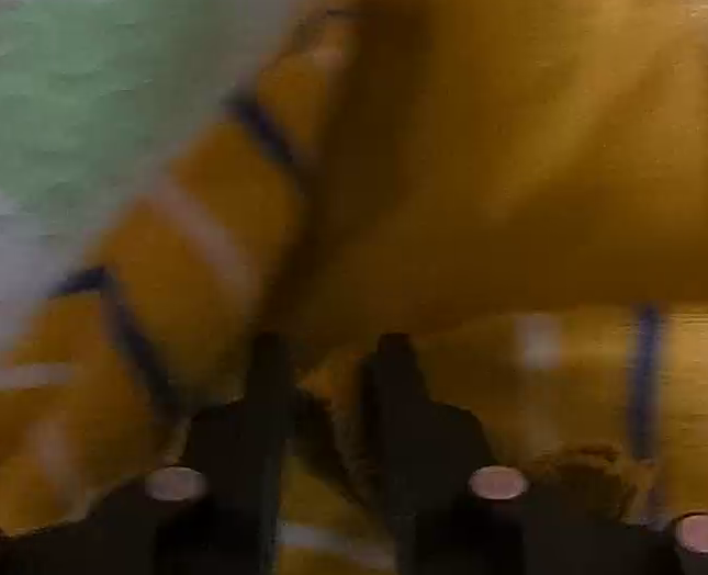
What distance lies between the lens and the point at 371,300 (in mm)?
145

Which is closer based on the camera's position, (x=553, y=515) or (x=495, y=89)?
(x=553, y=515)

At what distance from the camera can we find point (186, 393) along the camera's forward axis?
127mm

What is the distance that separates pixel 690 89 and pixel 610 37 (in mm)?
24

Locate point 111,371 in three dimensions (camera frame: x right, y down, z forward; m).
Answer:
(-0.044, 0.017, 0.119)

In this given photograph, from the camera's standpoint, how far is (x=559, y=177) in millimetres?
145

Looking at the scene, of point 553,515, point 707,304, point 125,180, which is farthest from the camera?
point 125,180

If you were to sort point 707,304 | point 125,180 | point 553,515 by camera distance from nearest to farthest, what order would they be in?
point 553,515 → point 707,304 → point 125,180

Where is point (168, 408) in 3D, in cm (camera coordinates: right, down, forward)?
(-3.5, 2.4, 12.5)

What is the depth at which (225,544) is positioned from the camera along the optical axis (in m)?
0.080

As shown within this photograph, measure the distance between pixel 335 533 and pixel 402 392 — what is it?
38 mm

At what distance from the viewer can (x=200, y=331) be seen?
0.417ft

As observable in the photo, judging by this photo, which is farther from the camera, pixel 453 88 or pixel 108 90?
pixel 108 90

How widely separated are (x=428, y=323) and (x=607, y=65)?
2.97 inches

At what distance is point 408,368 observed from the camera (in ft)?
0.360

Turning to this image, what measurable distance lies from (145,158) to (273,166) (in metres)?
0.054

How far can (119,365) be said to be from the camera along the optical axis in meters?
0.120

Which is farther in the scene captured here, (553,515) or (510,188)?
(510,188)

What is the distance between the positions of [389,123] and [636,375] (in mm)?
78

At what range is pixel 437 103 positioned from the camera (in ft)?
0.485

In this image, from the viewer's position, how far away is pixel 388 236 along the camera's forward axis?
5.75 inches

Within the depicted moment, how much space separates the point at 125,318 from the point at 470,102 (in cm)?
8.7

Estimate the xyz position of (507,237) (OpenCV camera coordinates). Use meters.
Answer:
(0.033, -0.010, 0.144)
